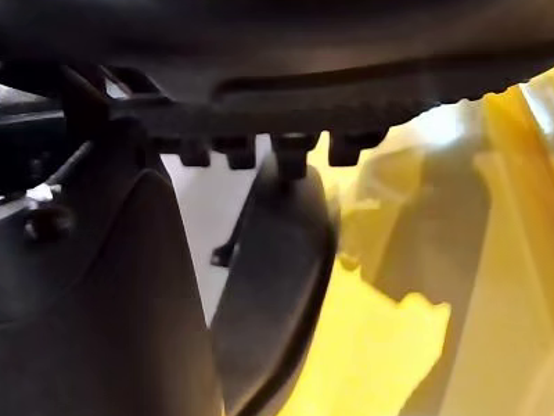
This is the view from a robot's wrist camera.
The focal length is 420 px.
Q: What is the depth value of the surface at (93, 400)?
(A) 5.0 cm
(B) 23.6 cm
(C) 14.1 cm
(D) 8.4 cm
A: (A) 5.0 cm
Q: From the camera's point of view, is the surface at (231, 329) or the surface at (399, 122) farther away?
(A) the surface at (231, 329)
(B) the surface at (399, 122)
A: (A) the surface at (231, 329)
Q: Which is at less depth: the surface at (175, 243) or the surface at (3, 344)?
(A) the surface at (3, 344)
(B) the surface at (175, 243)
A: (A) the surface at (3, 344)
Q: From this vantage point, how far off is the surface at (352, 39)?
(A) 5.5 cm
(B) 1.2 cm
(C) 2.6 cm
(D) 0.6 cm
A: (A) 5.5 cm
